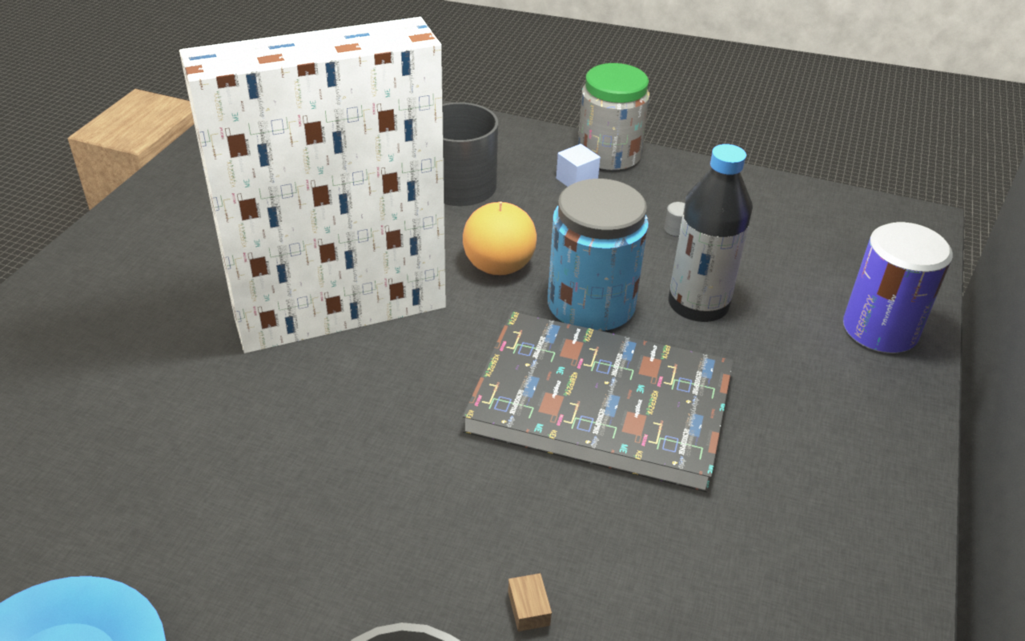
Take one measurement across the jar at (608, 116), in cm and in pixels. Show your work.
Real size ≈ 7.7 cm
Opposite edges: (580, 114), (646, 120)
Size in pixels = √((646 − 580)² + (120 − 114)²) = 66 px
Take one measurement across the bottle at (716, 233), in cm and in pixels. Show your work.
Real size ≈ 6.2 cm
Opposite edges: (681, 226), (745, 240)
Size in pixels = √((745 − 681)² + (240 − 226)²) = 66 px
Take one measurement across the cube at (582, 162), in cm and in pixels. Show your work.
Real size ≈ 5.2 cm
Opposite edges: (557, 170), (599, 158)
Size in pixels = √((599 − 557)² + (170 − 158)²) = 44 px
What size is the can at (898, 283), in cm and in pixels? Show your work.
Real size ≈ 12.6 cm
Opposite edges: (876, 351), (918, 225)
Size in pixels = √((918 − 876)² + (351 − 225)²) = 133 px
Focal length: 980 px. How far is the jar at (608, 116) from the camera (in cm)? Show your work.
Depth = focal length × real size / size in pixels = 980 × 7.7 / 66 = 114.3 cm
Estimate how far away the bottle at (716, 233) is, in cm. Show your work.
Depth = focal length × real size / size in pixels = 980 × 6.2 / 66 = 92.1 cm
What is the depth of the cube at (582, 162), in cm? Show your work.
Depth = focal length × real size / size in pixels = 980 × 5.2 / 44 = 115.8 cm
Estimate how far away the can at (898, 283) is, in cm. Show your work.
Depth = focal length × real size / size in pixels = 980 × 12.6 / 133 = 92.8 cm
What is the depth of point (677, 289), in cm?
98.7
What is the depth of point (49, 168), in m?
2.839
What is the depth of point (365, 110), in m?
0.820
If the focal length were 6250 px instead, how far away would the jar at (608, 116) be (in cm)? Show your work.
Depth = focal length × real size / size in pixels = 6250 × 7.7 / 66 = 729.2 cm
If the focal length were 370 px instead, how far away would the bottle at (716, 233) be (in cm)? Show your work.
Depth = focal length × real size / size in pixels = 370 × 6.2 / 66 = 34.8 cm
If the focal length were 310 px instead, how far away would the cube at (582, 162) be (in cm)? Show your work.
Depth = focal length × real size / size in pixels = 310 × 5.2 / 44 = 36.6 cm
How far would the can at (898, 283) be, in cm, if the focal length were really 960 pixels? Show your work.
Depth = focal length × real size / size in pixels = 960 × 12.6 / 133 = 90.9 cm
